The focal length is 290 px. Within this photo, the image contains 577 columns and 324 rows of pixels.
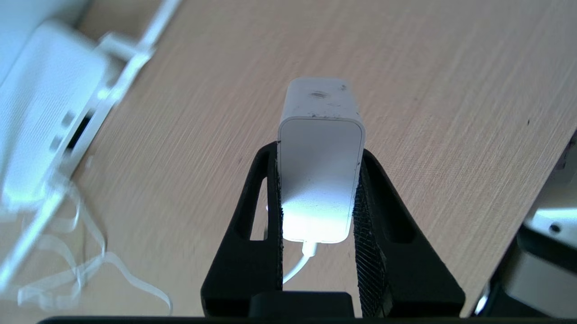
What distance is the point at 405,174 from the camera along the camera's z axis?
0.910 ft

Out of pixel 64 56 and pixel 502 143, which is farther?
pixel 64 56

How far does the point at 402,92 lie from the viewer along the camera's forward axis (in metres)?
0.289

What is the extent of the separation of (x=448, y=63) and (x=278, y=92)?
0.566 feet

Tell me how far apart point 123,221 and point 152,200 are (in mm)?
43

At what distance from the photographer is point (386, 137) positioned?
28.6 cm

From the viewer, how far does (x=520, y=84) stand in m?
0.267

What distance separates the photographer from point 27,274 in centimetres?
34.8

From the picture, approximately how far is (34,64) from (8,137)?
9.3cm

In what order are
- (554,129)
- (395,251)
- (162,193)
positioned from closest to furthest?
(395,251) < (554,129) < (162,193)

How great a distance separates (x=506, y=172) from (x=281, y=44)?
257 mm

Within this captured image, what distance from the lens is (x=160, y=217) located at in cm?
32.7

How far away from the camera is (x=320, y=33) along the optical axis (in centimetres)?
31.8

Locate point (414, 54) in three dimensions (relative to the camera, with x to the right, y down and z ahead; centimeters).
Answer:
(12.7, -11.3, 29.3)

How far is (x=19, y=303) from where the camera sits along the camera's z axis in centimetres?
34.6

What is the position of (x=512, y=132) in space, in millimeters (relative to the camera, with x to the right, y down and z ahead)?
(204, -32, 263)

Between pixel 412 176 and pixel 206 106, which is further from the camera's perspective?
pixel 206 106

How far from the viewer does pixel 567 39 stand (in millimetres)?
265

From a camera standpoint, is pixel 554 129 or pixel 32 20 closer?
pixel 554 129

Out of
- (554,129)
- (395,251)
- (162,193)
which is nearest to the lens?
(395,251)

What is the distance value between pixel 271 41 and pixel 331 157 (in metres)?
0.268

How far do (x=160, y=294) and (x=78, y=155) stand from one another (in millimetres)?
191

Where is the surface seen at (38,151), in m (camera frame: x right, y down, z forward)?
(-0.292, -0.017, 0.337)
